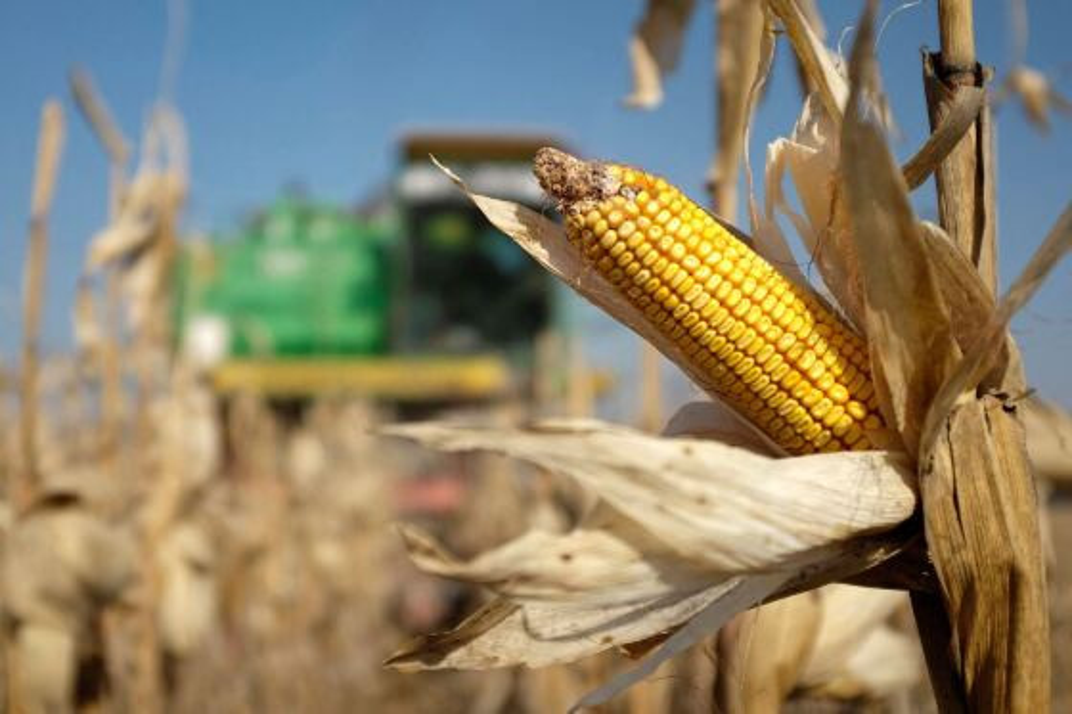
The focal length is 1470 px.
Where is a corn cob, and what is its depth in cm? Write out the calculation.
Location: (718, 307)
Opposite edges: (542, 150), (871, 441)
Size in the image = √((871 − 542)² + (441 − 150)²) = 439 px
Physical size ≈ 16.3 cm
Depth = focal length × physical size ÷ size in the image = 1470 × 16.3 ÷ 439 = 54.6 cm
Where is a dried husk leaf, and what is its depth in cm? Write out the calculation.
Location: (711, 489)
Opposite edges: (385, 431), (902, 519)
Size in the image = √((902 − 385)² + (519 − 431)²) = 524 px
Physical size ≈ 18.3 cm
Depth = focal length × physical size ÷ size in the image = 1470 × 18.3 ÷ 524 = 51.3 cm
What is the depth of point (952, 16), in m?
0.516
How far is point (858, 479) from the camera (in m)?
0.517
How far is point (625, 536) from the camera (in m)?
0.528
